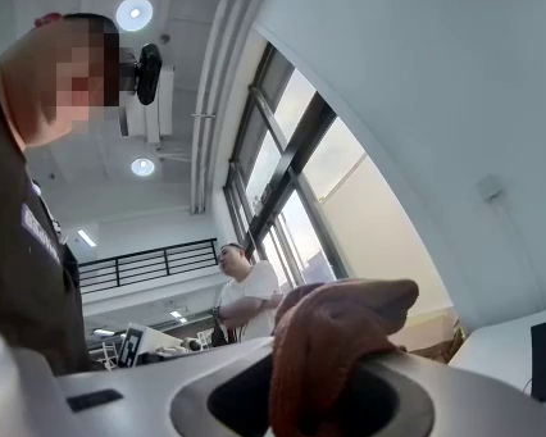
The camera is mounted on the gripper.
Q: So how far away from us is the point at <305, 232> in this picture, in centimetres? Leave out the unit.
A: 201.4
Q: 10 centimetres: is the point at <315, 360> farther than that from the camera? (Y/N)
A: N
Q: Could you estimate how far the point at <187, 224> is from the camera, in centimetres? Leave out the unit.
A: 469.3
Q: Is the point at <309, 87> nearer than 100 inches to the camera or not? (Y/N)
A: Y
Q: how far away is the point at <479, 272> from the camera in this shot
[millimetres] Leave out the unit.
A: 486
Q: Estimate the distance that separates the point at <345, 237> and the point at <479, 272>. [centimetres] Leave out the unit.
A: 109.5
